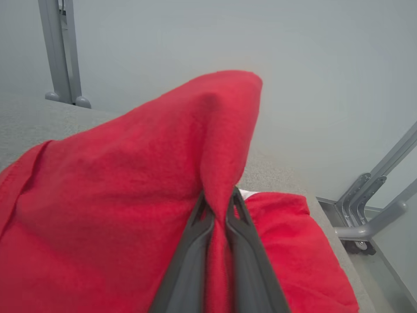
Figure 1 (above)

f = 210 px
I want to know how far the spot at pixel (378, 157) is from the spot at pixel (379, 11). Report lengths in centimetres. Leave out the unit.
42.9
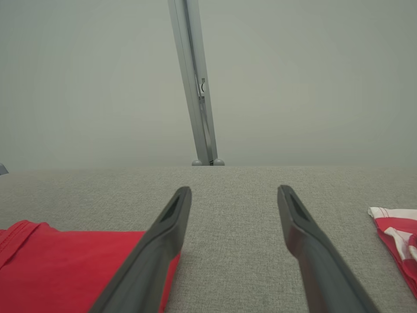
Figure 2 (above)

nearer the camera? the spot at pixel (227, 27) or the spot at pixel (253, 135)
spot at pixel (227, 27)
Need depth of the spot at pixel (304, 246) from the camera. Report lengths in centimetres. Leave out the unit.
6.9
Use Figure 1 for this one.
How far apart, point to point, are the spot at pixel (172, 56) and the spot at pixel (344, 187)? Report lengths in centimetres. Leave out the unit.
72.3
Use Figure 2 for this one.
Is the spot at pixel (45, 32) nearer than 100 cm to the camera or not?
yep
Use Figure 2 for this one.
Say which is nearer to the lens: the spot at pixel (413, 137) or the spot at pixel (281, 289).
spot at pixel (281, 289)
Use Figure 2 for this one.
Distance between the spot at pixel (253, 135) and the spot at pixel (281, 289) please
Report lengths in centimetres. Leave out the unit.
54.6
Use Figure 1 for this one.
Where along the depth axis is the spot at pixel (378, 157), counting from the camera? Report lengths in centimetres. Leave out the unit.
68.4
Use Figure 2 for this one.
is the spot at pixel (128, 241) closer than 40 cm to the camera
yep
